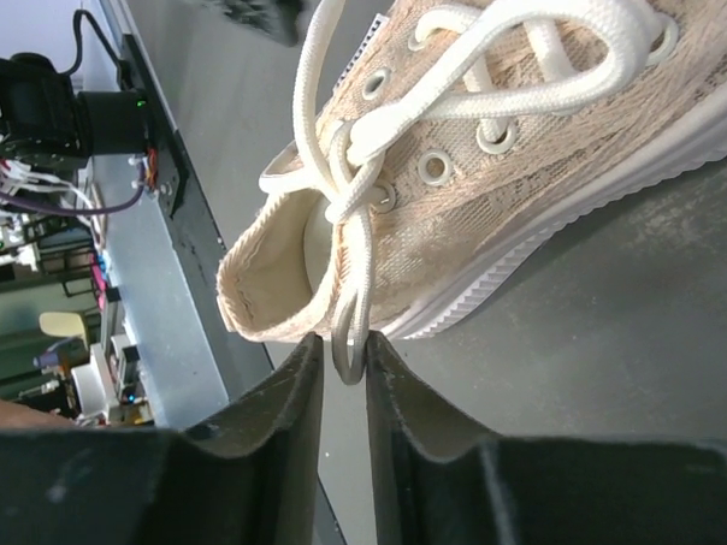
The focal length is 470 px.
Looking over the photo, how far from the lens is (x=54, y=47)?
702 mm

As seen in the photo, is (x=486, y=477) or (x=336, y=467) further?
(x=336, y=467)

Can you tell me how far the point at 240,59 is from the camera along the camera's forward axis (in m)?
0.32

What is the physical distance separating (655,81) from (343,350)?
0.309ft

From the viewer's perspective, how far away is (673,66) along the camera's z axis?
86 millimetres

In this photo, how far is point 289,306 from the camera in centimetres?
17.9

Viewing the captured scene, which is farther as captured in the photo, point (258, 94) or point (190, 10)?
point (190, 10)

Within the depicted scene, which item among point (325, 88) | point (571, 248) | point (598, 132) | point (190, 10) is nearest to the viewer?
point (598, 132)

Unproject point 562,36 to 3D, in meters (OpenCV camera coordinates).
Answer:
(0.040, -0.047, 0.094)

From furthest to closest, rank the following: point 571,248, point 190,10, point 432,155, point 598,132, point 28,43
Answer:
point 28,43 → point 190,10 → point 571,248 → point 432,155 → point 598,132

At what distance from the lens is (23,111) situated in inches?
15.47

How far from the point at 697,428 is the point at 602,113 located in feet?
0.34

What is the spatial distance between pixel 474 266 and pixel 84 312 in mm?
5689

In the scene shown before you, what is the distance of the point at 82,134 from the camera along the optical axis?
0.44 meters

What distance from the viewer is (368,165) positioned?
10.7 cm

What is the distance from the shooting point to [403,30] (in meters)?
0.13

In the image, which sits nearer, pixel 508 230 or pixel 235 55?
pixel 508 230

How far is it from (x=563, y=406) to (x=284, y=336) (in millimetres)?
106

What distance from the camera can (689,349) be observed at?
13.7cm

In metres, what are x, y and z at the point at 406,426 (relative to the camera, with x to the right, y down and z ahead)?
(0.007, 0.026, 0.078)

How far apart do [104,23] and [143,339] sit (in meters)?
0.47

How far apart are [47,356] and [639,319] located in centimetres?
569.4

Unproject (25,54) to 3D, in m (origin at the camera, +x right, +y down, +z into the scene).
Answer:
(-0.301, -0.194, 0.413)
